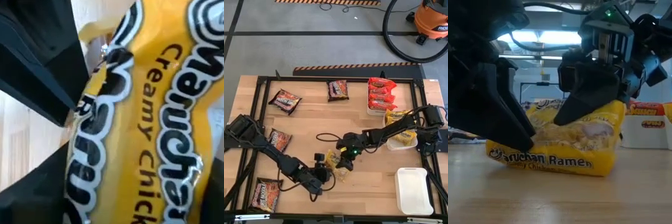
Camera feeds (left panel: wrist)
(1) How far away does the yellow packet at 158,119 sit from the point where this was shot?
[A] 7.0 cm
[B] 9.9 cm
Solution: A
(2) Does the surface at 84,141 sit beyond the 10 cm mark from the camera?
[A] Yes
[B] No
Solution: B
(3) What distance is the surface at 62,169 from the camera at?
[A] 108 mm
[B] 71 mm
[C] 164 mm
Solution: B
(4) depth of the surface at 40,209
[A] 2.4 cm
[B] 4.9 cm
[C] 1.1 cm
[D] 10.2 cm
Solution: B
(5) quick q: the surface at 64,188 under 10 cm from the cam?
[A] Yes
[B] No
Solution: A
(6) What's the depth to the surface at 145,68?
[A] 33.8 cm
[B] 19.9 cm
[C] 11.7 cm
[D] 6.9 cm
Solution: D
